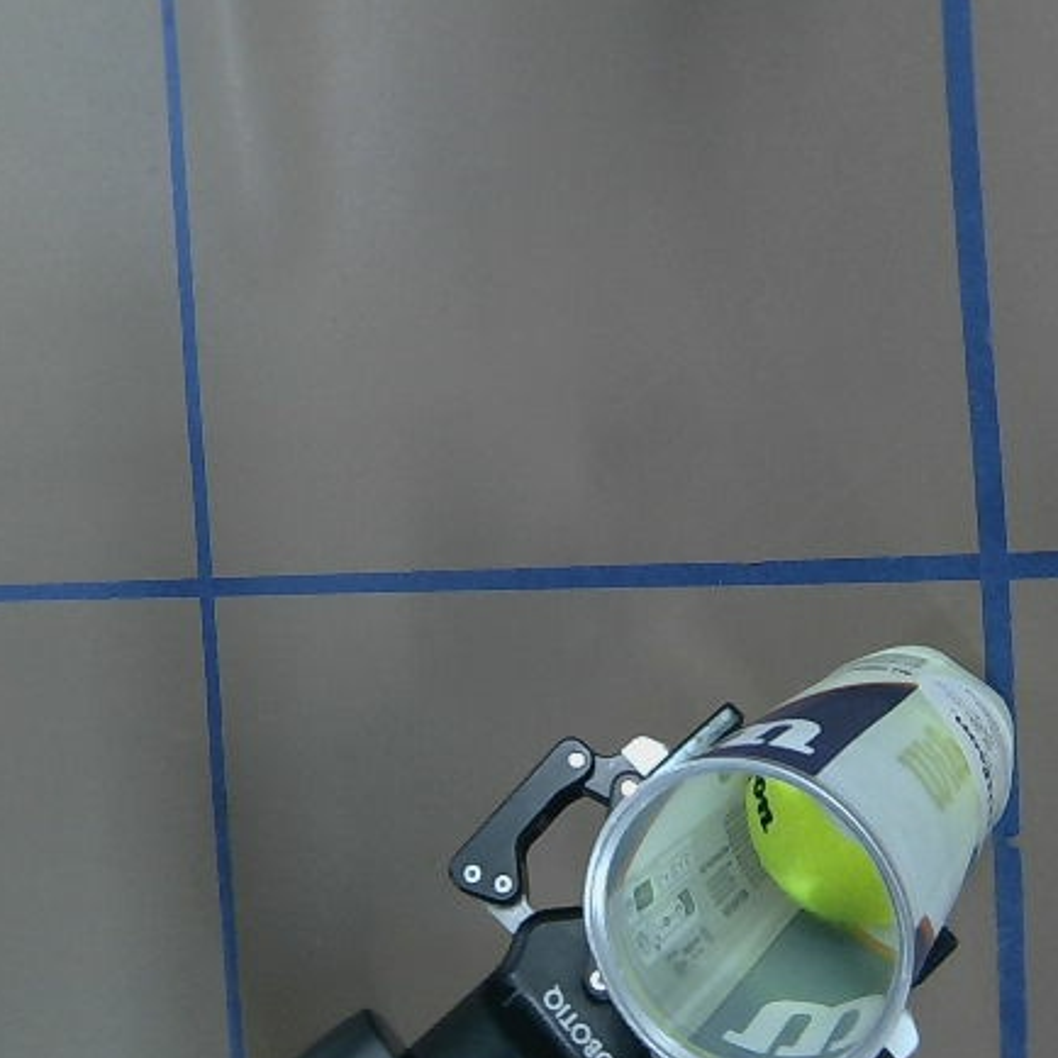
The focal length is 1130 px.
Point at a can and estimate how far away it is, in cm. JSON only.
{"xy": [773, 883], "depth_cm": 32.2}
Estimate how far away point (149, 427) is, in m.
0.621
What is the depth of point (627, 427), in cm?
48.7
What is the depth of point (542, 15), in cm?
49.6
